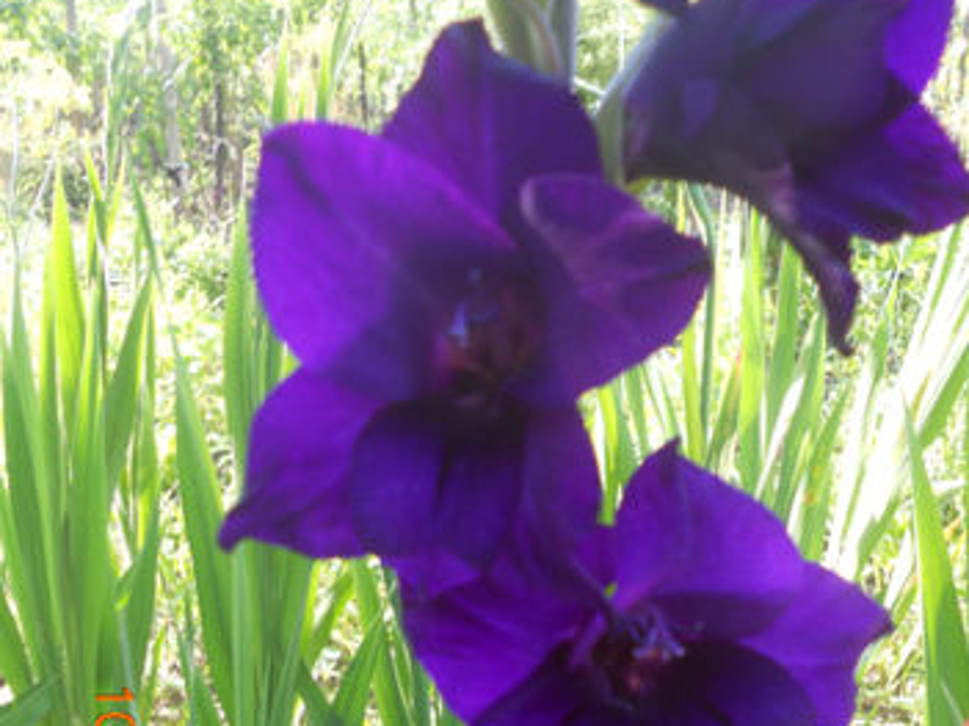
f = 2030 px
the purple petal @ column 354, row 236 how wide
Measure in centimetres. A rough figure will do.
4 cm
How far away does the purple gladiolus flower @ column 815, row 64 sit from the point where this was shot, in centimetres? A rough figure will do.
42 cm
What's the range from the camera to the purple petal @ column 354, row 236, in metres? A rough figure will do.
0.41 m
